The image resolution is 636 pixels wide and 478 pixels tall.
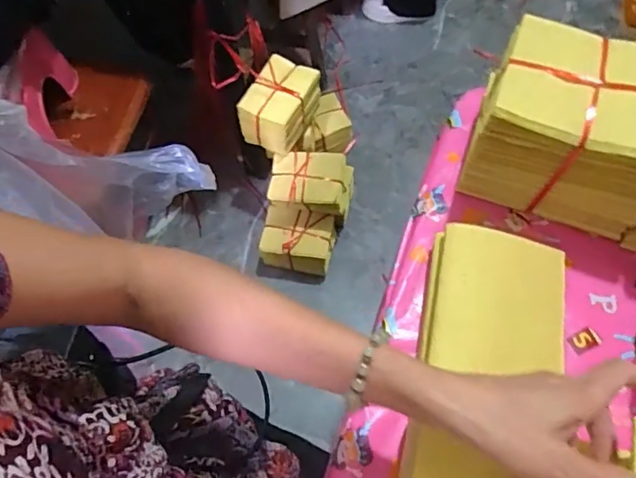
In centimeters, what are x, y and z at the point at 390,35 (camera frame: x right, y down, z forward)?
(22.7, -63.9, 163.8)

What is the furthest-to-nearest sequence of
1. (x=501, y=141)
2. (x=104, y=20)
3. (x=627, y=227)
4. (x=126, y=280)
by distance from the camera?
(x=104, y=20) > (x=627, y=227) > (x=501, y=141) > (x=126, y=280)

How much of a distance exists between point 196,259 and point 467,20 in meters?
1.537

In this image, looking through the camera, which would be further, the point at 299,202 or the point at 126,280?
the point at 299,202

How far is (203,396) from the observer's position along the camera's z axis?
1.946 feet

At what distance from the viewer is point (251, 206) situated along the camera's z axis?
1397 millimetres

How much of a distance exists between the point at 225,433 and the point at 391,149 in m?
1.058

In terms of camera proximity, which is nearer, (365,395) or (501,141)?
(365,395)

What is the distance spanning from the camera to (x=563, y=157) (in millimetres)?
435

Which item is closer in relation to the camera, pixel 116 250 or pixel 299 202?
pixel 116 250

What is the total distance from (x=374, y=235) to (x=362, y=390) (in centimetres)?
101.6

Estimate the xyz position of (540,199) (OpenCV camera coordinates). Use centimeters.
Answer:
(21.4, -3.8, 50.1)

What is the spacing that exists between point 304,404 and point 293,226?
0.405 metres

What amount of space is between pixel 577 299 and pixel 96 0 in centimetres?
123.0

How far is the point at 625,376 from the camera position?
0.325m

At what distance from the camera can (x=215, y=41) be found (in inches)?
39.33

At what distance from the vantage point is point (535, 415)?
298 mm

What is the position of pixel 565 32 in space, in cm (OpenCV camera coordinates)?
(21.4, -17.9, 45.3)

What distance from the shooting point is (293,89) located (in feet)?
3.602

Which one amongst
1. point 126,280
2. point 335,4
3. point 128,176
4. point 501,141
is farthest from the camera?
point 335,4

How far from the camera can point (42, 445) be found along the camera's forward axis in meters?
0.278

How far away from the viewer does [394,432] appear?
0.436 meters

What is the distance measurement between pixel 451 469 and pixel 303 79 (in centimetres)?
91.0
